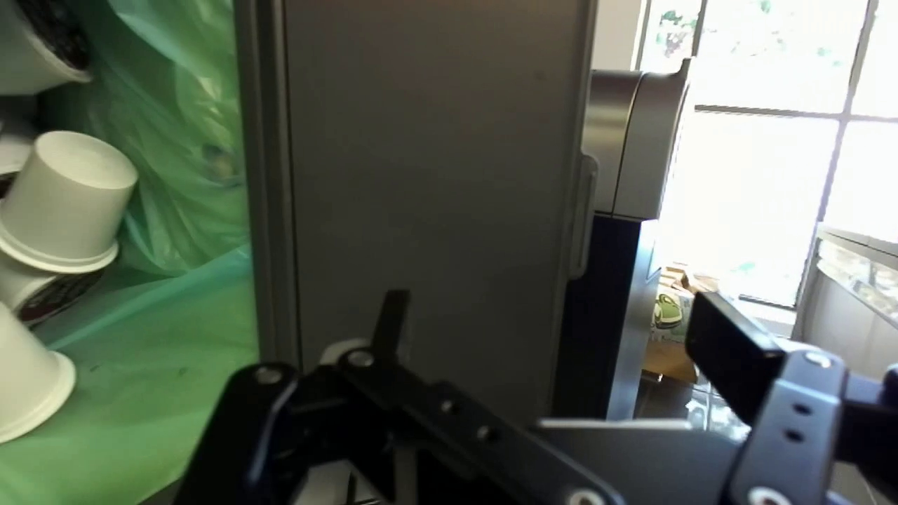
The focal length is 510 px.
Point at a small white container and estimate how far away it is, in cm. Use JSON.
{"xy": [64, 204], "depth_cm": 21.7}
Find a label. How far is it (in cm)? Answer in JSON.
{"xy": [60, 293], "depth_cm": 24.1}
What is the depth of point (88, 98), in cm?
23.1
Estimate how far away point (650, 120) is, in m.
0.387
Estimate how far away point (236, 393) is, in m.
0.101
